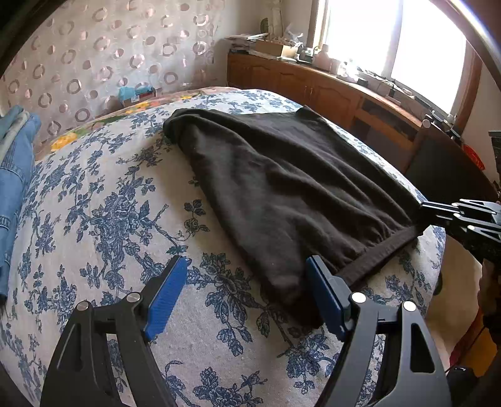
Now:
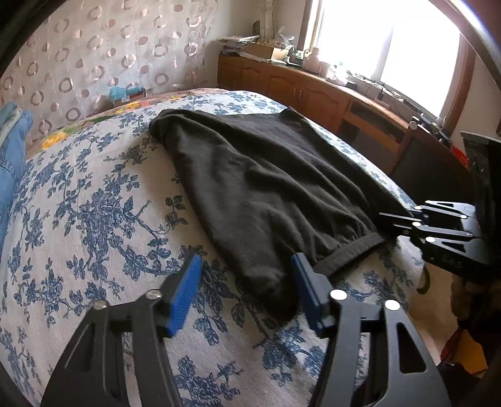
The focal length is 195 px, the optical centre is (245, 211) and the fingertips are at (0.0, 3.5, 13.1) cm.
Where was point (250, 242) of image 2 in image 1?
[276, 248]
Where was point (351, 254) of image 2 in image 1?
[377, 258]
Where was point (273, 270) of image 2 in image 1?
[299, 277]
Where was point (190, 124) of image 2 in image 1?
[206, 124]
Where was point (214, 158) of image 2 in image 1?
[233, 159]
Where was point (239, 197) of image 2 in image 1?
[261, 200]
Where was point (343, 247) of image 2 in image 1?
[370, 250]
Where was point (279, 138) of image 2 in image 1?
[297, 137]
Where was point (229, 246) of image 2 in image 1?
[254, 253]
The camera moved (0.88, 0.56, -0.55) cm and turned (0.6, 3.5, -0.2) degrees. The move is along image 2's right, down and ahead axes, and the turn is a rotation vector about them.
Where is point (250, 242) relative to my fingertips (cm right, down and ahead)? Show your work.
Same point in image 1: (276, 248)
Lens distortion: small
With the camera's turn undone = (276, 248) rotated by (-0.6, -3.5, 0.2) degrees = (264, 250)
Disparity in x = 264 - 250 = 14 px
Pixels from centre = 264 - 245 = 19 px
Depth = (focal length × move right - pixels from centre × move ahead) / disparity = (195 × 0.88 - 19 × (-0.55)) / 14 = (171.6 - (-10.45)) / 14 = 182.05 / 14 = 13.0 cm
Right of the camera = (x - centre x) × depth / focal length = (250 - 245) × 13.0 / 195 = 0.3 cm
Down from the camera = (y - centre y) × depth / focal length = (242 - 211) × 13.0 / 195 = 2.1 cm
From the fingertips = (right, down, depth) - fingertips = (0.3, 2.1, 13.0) - (0.0, 3.5, 13.1) = (0.3, -1.4, -0.1) cm
Would the fingertips close on that exact spot? maybe
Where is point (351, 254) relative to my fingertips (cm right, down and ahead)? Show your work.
Same point in image 1: (377, 258)
Lens distortion: too large to triangulate
Depth by eye ≈ 13.2 cm
Right of the camera ≈ 8.2 cm
Down from the camera ≈ 3.3 cm
From the fingertips = (right, down, depth) - fingertips = (8.2, 3.3, 13.2) - (0.0, 3.5, 13.1) = (8.2, -0.2, 0.1) cm
Would the fingertips close on that exact spot? no
